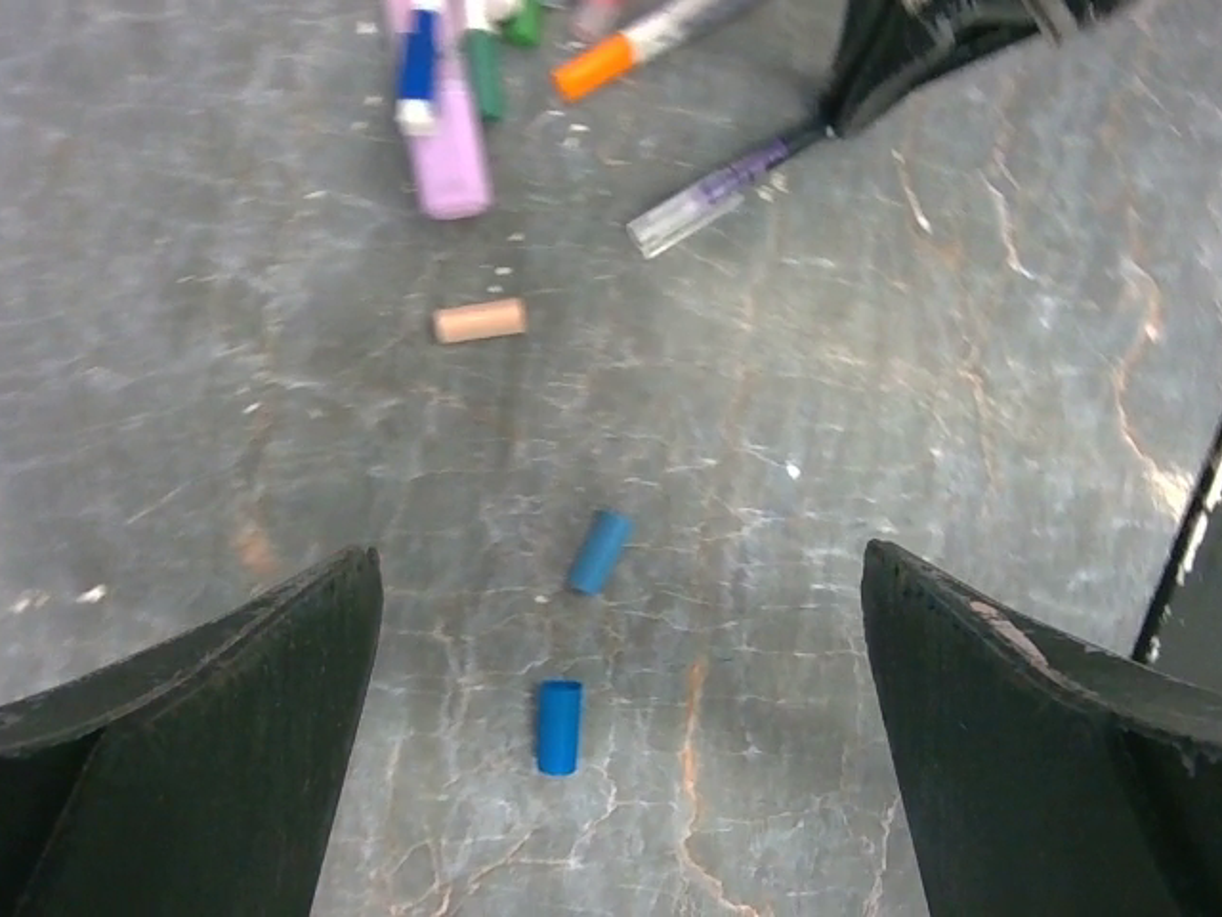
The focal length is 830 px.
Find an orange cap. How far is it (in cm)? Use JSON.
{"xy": [602, 62], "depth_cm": 29.9}
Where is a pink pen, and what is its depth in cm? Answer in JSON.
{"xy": [445, 153], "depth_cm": 28.4}
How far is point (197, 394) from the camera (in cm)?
29.2
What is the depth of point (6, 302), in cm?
28.5
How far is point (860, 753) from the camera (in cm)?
32.0
